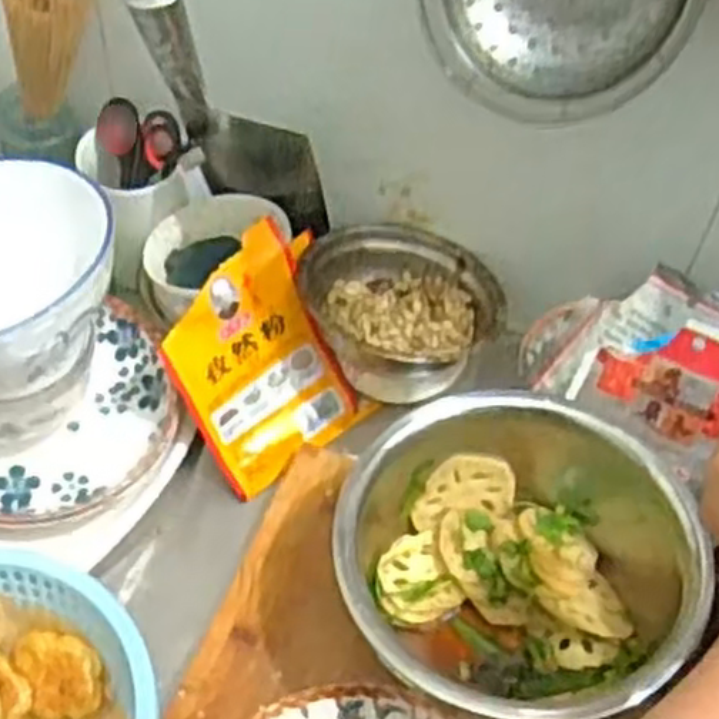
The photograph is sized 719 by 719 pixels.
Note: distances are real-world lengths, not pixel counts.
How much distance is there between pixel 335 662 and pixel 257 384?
8.21 inches

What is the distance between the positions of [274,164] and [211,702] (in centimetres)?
38.5

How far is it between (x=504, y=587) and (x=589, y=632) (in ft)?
0.191

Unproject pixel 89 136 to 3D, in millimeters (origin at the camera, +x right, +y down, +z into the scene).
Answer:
(-206, -168, 821)

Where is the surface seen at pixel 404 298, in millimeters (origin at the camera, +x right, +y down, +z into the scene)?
(33, -44, 809)

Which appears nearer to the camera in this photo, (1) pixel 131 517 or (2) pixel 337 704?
(2) pixel 337 704

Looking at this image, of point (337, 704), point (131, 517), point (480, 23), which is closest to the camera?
point (480, 23)

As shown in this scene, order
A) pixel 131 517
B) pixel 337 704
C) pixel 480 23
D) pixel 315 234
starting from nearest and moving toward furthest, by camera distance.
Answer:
pixel 480 23, pixel 337 704, pixel 131 517, pixel 315 234

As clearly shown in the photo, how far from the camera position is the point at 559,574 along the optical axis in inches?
26.59

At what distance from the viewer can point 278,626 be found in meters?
0.688

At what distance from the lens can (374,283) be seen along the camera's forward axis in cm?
81.8

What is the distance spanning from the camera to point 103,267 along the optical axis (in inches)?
25.73

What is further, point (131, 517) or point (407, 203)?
point (407, 203)

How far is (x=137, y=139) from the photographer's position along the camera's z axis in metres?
0.821

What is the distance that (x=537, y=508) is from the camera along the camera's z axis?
28.41 inches

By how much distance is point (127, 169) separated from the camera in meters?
0.827

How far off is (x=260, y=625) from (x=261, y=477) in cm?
12.1

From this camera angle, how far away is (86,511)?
71.8 centimetres

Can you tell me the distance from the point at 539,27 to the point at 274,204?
30.3 centimetres

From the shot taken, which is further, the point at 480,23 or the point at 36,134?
the point at 36,134

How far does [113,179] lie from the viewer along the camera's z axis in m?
0.830

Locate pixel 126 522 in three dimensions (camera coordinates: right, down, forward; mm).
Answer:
(-162, 113, 729)

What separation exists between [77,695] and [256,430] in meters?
0.229
